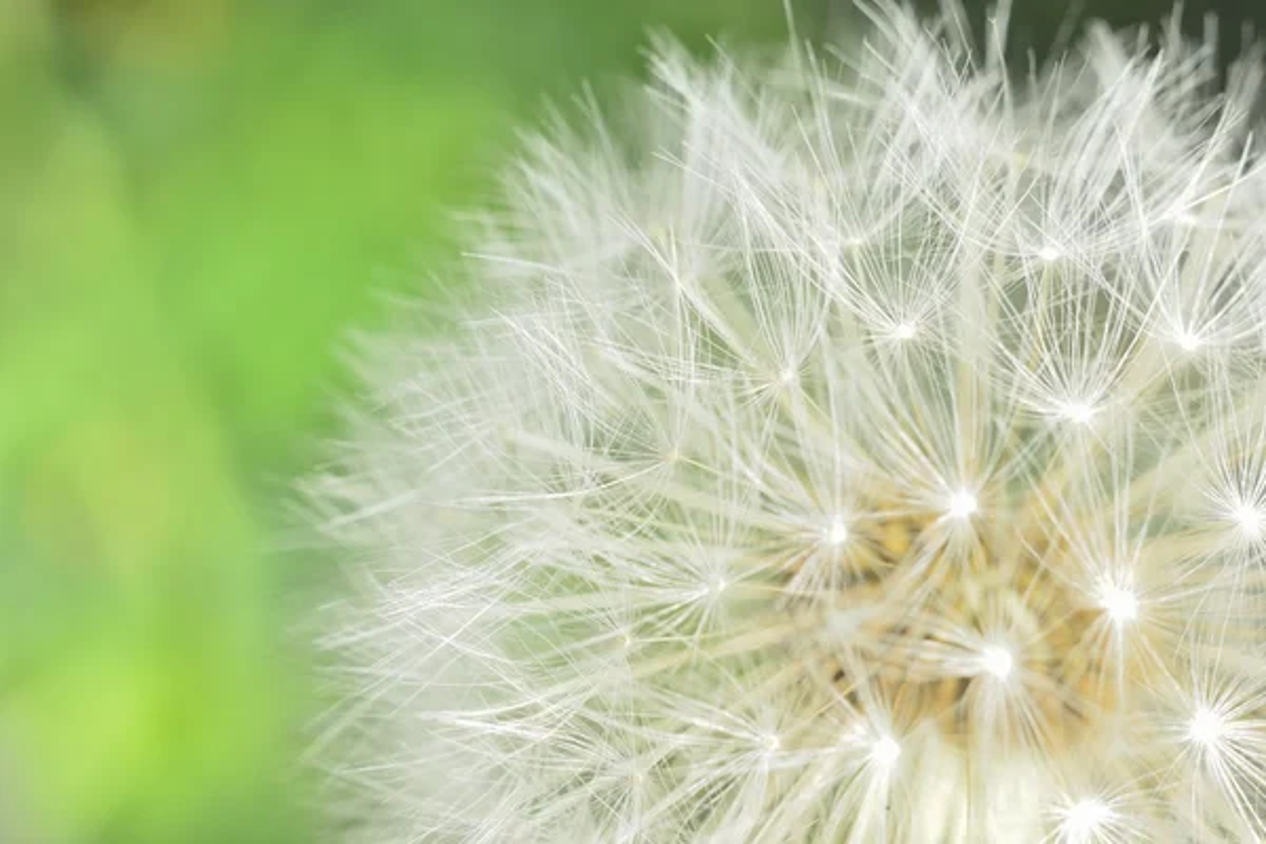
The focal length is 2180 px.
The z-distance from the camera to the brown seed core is 7.7 centimetres.
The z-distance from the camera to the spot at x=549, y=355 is 8.3 centimetres.
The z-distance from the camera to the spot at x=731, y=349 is 8.3 centimetres.
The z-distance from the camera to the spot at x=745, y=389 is 8.1 centimetres.
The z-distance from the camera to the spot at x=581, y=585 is 8.4 centimetres.
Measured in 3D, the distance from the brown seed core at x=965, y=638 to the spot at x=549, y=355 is 1.9 centimetres.
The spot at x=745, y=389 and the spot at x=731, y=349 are 0.3 centimetres apart.
